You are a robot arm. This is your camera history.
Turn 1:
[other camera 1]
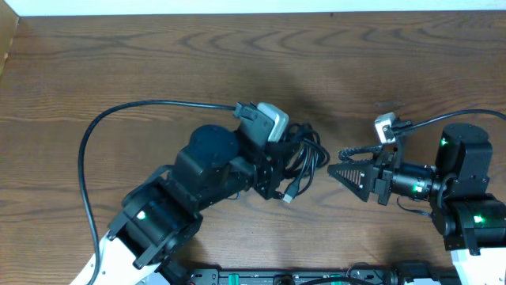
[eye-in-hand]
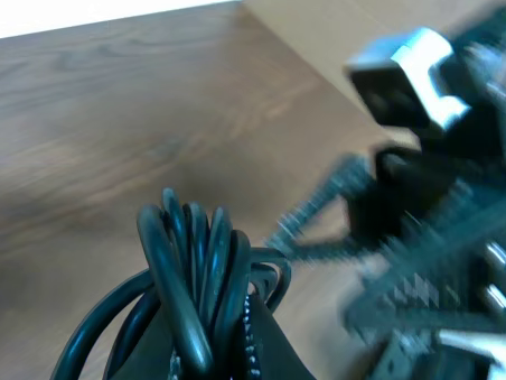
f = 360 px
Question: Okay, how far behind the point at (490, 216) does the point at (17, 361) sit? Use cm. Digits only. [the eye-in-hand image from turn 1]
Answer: 18.5

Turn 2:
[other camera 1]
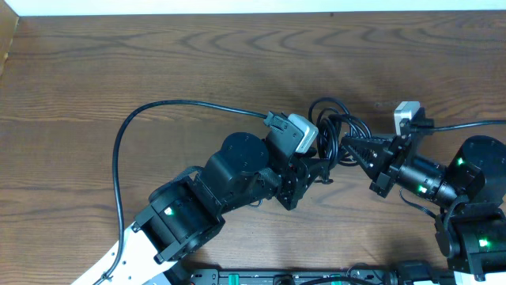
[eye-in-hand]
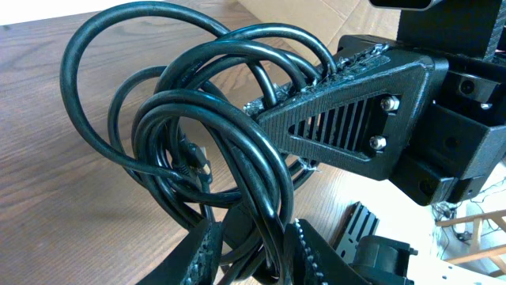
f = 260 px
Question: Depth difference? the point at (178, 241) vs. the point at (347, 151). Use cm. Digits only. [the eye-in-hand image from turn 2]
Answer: 26.5

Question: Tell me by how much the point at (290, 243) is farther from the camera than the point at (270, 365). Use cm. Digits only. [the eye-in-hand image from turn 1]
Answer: 14.5

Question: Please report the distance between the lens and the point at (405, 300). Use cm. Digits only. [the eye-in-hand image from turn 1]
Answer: 15.2

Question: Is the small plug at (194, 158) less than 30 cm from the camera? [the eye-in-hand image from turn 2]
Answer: Yes

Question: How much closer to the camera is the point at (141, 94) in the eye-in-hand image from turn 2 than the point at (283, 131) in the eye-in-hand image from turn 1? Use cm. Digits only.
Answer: 20.1

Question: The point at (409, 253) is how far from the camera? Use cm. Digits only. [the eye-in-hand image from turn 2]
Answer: 33.1

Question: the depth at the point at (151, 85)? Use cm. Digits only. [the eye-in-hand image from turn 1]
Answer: 63.6

